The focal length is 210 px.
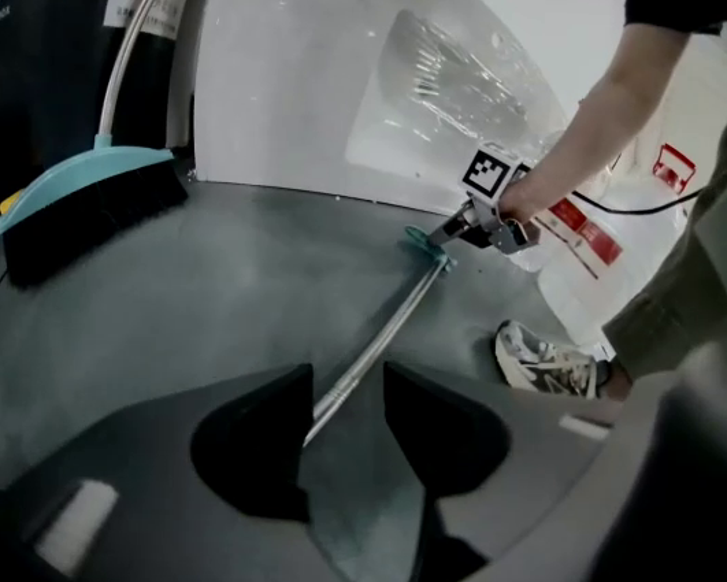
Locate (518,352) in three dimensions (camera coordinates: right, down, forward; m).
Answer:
(0.226, 0.095, 0.265)

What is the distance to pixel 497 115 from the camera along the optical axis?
35.7 cm

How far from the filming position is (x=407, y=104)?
304 mm

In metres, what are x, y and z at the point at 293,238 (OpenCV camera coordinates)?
(-0.105, -0.077, 0.292)

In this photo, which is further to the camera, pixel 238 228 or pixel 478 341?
pixel 478 341

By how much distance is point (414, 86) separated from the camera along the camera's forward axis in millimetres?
275

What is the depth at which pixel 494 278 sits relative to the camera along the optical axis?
456mm

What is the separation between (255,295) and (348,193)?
325 millimetres

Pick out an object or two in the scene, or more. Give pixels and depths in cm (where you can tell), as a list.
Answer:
- handle (374, 349): 23.0 cm
- teal broom (88, 199)

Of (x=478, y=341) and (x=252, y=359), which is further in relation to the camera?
(x=478, y=341)

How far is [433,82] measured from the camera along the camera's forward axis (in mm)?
274

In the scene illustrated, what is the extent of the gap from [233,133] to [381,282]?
35.3cm

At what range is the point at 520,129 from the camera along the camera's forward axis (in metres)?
0.40

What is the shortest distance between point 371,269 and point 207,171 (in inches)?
13.81

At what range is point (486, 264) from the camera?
1.595ft

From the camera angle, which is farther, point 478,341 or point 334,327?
point 478,341

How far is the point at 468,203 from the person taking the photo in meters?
0.28

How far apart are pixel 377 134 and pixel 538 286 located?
24.59 inches
